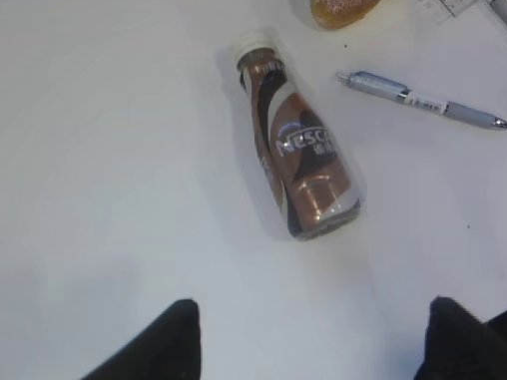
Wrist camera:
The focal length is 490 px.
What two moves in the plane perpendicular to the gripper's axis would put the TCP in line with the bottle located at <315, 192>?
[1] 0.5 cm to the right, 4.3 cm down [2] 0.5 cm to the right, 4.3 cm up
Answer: [1] 0.5 cm to the right, 4.3 cm down
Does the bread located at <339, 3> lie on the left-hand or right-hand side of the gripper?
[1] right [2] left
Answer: [1] right
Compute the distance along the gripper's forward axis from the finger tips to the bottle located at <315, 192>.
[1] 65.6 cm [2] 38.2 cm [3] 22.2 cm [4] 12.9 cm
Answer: [3] 22.2 cm
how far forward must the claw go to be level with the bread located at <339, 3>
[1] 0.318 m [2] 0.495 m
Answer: [1] 0.318 m
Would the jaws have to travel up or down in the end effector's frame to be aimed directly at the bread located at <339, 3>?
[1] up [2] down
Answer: [1] up
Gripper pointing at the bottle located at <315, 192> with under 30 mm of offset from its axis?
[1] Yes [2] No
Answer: [2] No
